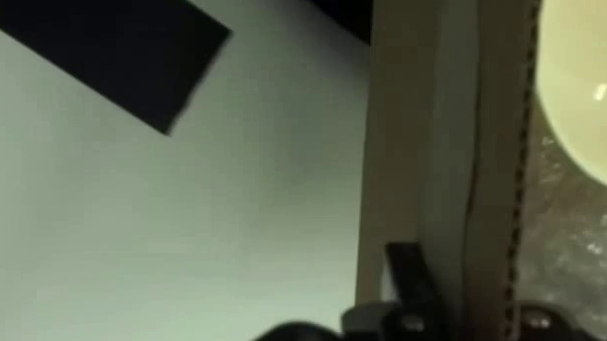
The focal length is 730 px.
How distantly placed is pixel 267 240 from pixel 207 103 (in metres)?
0.06

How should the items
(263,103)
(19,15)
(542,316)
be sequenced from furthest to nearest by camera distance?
1. (263,103)
2. (19,15)
3. (542,316)

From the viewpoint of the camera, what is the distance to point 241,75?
29.3 cm

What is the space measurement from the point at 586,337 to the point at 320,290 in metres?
0.18

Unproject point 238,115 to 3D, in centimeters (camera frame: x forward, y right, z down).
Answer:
(29.2, -2.6, -2.2)

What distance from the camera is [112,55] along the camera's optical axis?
0.28 m

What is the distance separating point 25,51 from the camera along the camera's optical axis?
26.9 cm

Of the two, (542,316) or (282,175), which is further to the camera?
(282,175)

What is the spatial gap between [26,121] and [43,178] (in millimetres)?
22

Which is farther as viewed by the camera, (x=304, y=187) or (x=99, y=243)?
(x=304, y=187)

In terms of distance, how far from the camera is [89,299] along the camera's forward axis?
274 millimetres

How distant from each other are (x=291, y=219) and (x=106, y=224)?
7.3 centimetres

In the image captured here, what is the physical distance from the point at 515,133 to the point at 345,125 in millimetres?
192

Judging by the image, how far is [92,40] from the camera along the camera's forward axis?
276 mm

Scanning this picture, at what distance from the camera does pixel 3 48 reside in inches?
10.48

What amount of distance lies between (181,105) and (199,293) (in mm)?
75

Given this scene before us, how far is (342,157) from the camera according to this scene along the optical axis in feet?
1.00

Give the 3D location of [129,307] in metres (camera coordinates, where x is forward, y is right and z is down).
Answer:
(0.279, -0.067, 0.053)

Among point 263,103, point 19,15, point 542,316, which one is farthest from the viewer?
point 263,103

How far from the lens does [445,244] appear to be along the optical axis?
0.14 m

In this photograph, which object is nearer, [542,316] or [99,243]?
[542,316]

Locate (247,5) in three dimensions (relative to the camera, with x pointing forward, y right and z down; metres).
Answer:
(0.294, -0.023, -0.066)

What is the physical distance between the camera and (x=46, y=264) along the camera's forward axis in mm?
270
